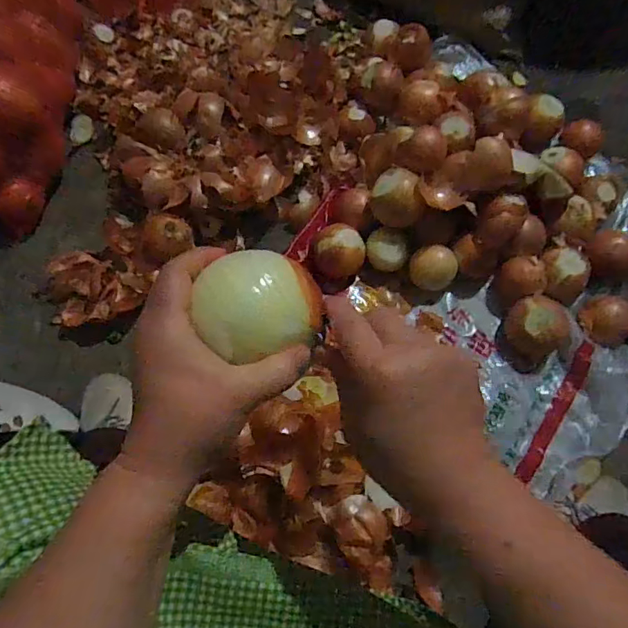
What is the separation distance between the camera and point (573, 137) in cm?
98.9

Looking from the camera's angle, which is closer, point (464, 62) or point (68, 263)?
point (68, 263)

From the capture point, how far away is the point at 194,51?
42.43 inches

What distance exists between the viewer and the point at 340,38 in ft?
3.626

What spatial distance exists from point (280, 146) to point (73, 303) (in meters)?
0.487

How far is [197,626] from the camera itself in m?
0.317

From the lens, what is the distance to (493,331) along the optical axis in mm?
874

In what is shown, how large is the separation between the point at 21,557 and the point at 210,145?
77.8cm

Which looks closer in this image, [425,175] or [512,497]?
[512,497]

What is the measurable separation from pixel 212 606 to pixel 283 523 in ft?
1.265

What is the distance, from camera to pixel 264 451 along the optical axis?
0.677m

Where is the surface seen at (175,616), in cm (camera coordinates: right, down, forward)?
(-9.3, 20.2, 31.3)

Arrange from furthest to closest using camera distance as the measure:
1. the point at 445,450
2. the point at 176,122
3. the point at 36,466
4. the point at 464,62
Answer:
the point at 464,62 → the point at 176,122 → the point at 36,466 → the point at 445,450

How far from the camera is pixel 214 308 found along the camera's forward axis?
11.51 inches

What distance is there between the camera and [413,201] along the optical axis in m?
0.816

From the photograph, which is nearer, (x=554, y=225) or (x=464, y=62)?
(x=554, y=225)

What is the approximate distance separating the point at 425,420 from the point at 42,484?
0.255 meters

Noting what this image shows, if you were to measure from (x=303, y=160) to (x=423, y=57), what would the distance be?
339 millimetres

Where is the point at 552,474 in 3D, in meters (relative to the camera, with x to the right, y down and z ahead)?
(0.393, 0.264, 0.774)

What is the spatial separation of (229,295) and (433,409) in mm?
140

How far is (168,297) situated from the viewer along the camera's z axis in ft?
0.922

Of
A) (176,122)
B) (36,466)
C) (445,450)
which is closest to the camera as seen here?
(445,450)

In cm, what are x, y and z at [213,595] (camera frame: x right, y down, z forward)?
(-6.9, 19.3, 32.2)
